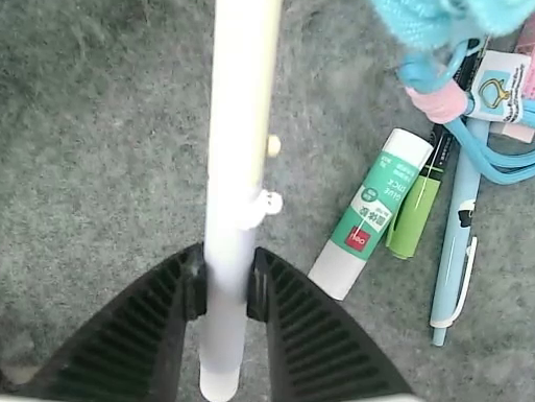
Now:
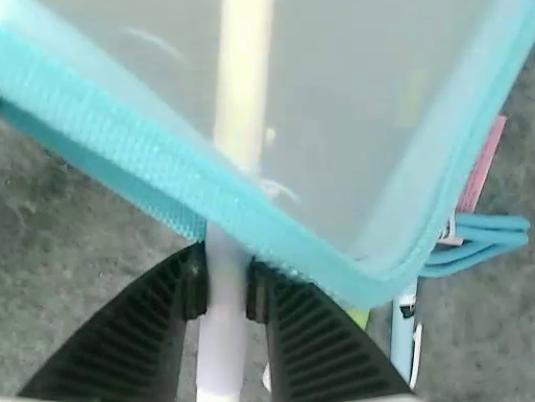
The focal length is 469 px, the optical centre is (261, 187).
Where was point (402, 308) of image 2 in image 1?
[460, 213]
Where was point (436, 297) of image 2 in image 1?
[490, 212]
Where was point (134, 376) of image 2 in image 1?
on the gripper
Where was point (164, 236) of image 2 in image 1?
hidden
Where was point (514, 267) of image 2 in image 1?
out of view
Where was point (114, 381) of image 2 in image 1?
on the gripper
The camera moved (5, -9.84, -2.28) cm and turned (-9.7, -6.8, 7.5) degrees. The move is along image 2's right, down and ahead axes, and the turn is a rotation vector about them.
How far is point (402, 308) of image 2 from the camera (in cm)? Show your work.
In image 1: (460, 213)
Lens distortion: small
Corrected for the turn = (460, 213) rotated by (9.7, 6.8, -7.5) degrees = (528, 101)
Disparity in y = 101 - 308 = -207 px
Pixels from centre = 101 - 187 = -86 px
Depth = (focal length · move down - pixels from centre · move ahead) / disparity = (469 · (-9.84) - (-86) · (-2.28)) / (-207) = (-4614.96 - 196.08) / (-207) = -4811.04 / (-207) = 23.2 cm
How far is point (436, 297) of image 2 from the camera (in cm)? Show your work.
In image 1: (490, 212)
Lens distortion: small
Corrected for the turn = (490, 212) rotated by (9.7, 6.8, -7.5) degrees = (563, 95)
Disparity in y = 95 - 297 = -202 px
Pixels from centre = 95 - 187 = -92 px
Depth = (focal length · move down - pixels from centre · move ahead) / disparity = (469 · (-9.84) - (-92) · (-2.28)) / (-202) = (-4614.96 - 209.76) / (-202) = -4824.72 / (-202) = 23.9 cm
